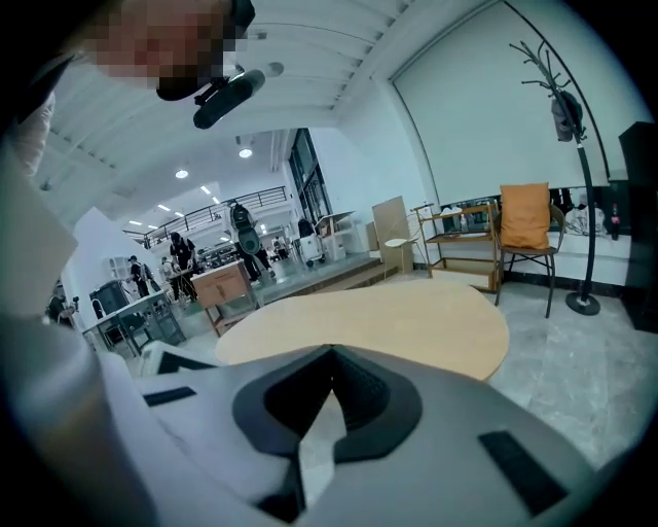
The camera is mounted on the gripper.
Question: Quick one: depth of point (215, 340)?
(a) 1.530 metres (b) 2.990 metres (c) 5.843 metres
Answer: a

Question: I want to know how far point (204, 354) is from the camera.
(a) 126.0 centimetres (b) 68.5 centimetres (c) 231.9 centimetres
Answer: a

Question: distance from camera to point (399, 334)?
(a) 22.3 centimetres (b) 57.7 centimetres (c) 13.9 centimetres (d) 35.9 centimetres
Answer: d

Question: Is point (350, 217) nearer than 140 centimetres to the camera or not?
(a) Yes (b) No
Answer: b

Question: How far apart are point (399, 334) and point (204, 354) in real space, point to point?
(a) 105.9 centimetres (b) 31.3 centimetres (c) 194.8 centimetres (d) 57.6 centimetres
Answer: c

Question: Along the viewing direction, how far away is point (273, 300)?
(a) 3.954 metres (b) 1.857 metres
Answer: b

